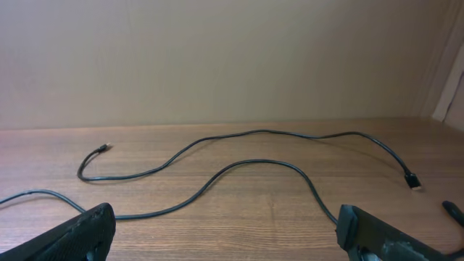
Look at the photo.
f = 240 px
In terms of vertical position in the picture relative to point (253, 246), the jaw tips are further up.
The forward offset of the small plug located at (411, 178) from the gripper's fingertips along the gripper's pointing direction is 9.2 inches.
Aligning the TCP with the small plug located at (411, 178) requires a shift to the right.
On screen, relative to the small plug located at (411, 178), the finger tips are lower.
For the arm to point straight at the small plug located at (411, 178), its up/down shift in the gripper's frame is 6.0 inches down.
